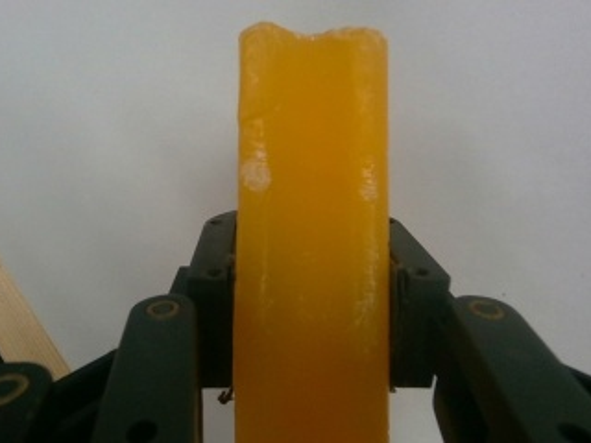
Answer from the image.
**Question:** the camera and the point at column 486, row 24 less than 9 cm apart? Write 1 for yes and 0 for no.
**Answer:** 0

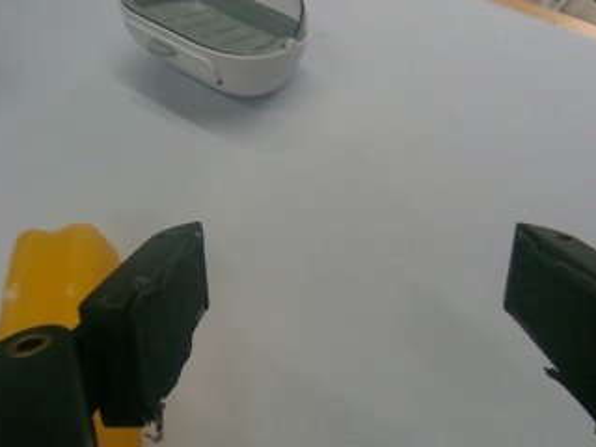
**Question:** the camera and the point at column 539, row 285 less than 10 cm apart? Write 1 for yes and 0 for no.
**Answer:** 1

